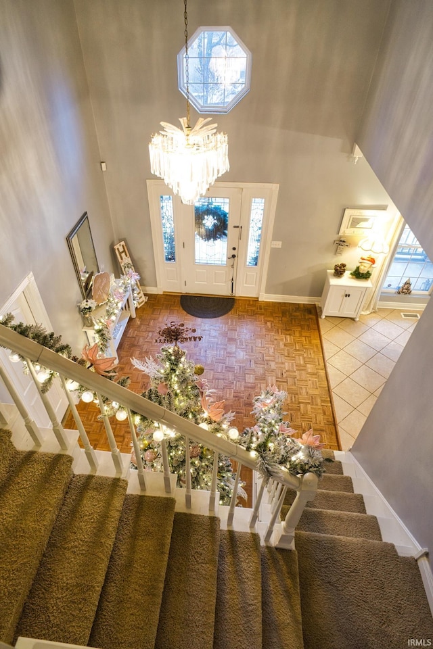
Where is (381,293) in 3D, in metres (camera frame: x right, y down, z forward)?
(2.95, -0.56, 6.47)

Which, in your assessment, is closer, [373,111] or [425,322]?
[425,322]

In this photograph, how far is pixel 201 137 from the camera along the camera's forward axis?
3.11 metres

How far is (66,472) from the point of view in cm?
189

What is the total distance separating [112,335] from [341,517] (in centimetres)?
369

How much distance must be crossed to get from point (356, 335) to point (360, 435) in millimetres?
2461

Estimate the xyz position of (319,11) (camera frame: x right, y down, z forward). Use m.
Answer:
(1.16, -3.53, 4.08)

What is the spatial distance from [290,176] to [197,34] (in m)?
2.10

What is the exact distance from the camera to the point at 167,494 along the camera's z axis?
209 centimetres

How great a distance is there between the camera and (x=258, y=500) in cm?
198

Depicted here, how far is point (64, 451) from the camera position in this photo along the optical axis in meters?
1.99

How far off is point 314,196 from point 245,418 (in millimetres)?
3427

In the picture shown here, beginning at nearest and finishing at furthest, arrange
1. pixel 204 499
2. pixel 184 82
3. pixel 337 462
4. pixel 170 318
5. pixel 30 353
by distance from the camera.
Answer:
pixel 30 353
pixel 204 499
pixel 337 462
pixel 184 82
pixel 170 318

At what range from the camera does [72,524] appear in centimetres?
180

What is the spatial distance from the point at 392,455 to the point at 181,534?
1963mm

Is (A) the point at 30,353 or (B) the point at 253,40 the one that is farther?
(B) the point at 253,40

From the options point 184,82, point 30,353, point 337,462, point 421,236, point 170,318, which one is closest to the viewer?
point 30,353

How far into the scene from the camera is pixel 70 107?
4.27 meters

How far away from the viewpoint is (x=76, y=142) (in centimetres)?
450

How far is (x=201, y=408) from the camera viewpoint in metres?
2.97

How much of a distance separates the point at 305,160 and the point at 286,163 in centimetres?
26

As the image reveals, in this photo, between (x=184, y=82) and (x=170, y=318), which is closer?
(x=184, y=82)

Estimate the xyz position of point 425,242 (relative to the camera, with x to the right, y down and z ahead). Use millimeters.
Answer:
(1560, -612, 2705)
